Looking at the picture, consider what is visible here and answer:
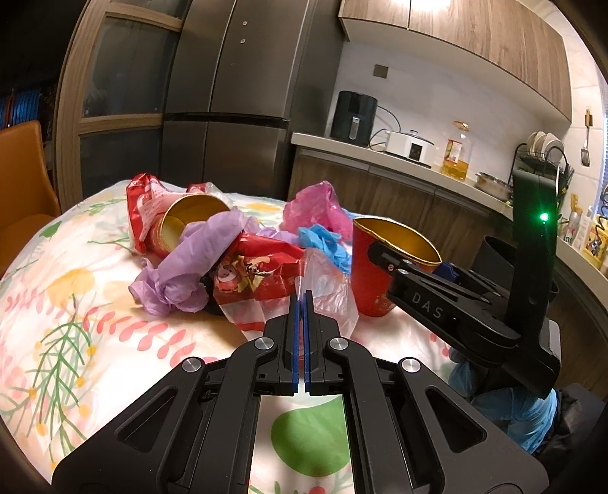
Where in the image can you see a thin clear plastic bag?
(327, 300)

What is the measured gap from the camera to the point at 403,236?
223 millimetres

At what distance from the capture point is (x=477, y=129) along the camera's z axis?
3.378 ft

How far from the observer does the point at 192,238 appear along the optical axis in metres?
0.154

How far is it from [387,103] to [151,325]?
1528mm

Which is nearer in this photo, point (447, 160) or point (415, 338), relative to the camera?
point (415, 338)

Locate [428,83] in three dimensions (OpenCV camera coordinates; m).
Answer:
(0.791, -0.993, 1.035)

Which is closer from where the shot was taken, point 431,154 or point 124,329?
point 124,329

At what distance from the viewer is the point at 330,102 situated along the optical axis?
4.109ft

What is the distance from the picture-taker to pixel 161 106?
967mm

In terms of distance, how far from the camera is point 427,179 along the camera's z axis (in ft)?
2.612

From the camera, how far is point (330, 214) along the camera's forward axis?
0.973 ft

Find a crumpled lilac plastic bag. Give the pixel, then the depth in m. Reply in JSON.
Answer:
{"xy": [190, 266], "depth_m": 0.151}

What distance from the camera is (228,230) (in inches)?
5.98

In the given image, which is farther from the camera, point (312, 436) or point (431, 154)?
point (431, 154)

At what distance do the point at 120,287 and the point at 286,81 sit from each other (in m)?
0.845

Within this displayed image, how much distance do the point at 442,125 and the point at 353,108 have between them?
23.85 inches

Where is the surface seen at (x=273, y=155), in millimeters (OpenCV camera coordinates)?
(-111, -335, 848)

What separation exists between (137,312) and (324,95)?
4.332 feet
